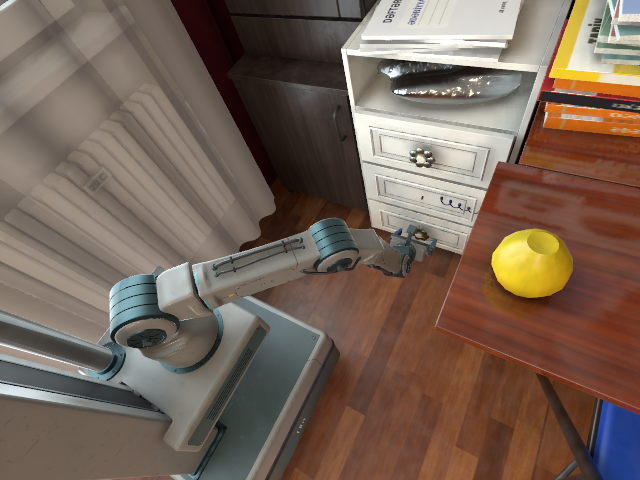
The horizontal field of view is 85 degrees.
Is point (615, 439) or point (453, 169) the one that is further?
point (453, 169)

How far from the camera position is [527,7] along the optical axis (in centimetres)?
73.0

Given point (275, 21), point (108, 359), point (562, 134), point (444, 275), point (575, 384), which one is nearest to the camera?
point (575, 384)

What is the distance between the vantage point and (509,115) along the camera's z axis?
79.0 cm

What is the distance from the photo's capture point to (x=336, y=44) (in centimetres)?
94.8

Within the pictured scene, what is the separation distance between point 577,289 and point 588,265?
1.46 inches

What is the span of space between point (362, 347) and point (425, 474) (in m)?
0.385

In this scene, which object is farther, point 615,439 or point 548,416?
point 548,416

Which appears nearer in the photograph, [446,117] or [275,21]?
[446,117]

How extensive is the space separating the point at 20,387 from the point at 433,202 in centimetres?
101.0

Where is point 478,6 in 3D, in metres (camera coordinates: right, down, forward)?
(0.319, -0.469, 0.700)

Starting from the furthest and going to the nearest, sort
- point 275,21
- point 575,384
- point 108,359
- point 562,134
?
point 275,21 → point 108,359 → point 562,134 → point 575,384

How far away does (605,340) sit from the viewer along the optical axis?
0.380m

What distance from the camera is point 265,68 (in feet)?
3.503

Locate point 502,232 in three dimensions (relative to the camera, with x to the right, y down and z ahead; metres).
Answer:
(0.248, -0.010, 0.472)

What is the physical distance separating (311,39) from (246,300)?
0.782 meters

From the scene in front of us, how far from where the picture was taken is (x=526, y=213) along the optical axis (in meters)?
0.479

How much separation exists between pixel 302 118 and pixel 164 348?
779 millimetres

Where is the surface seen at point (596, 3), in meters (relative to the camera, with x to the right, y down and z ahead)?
(0.425, -0.364, 0.536)

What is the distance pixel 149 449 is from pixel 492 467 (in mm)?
859

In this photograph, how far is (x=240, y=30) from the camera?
107.0 centimetres

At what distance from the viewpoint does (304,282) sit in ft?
4.434

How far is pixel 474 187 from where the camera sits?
3.077 feet
